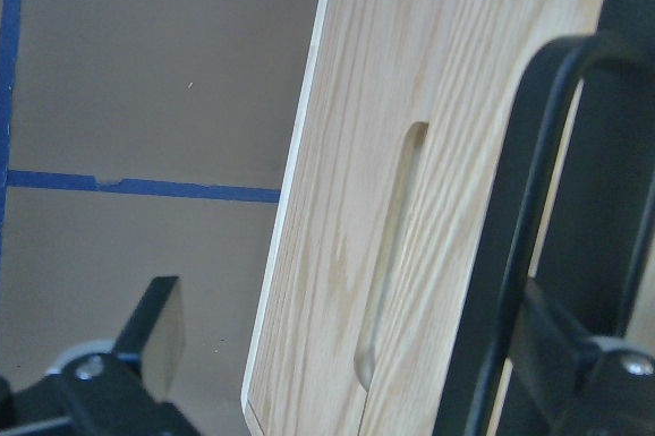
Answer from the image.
Where is the long black metal bar handle seen at (566, 61) vertically relative to where my hand is pointing, in the wrist camera image (centimeters)? Leave out the unit. Use signs: + is up.

6.8

Does reaching the long black metal bar handle seen at (566, 61) mean moving the hand left or right?

right

